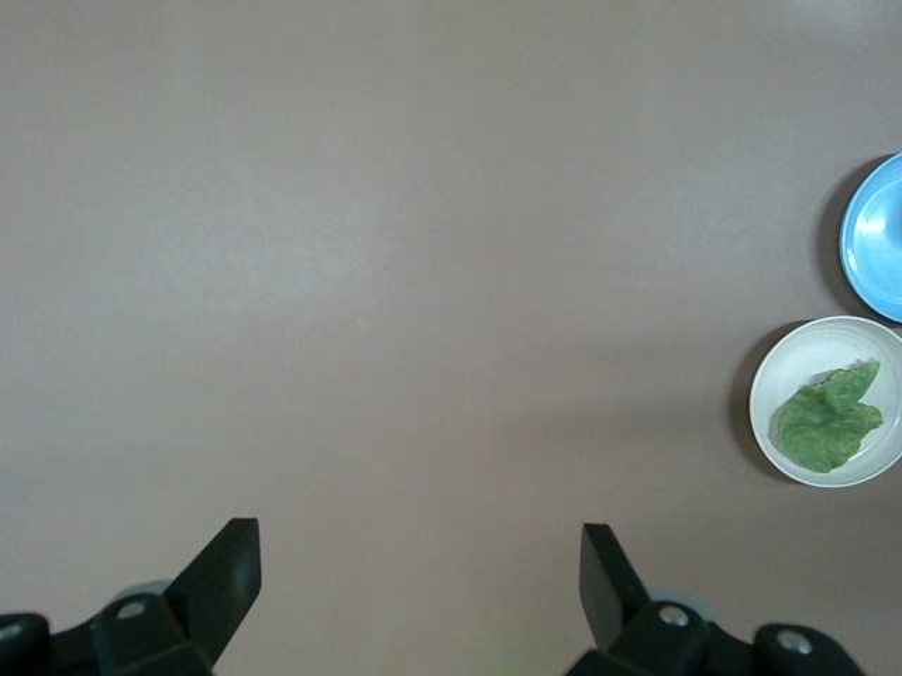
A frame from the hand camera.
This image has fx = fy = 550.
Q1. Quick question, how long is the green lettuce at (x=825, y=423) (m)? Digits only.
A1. 0.138

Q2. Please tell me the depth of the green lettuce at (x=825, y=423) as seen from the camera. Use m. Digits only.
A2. 0.630

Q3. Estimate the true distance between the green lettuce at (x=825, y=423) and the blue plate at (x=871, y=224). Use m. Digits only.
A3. 0.232

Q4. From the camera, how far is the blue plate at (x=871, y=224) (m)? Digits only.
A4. 0.612

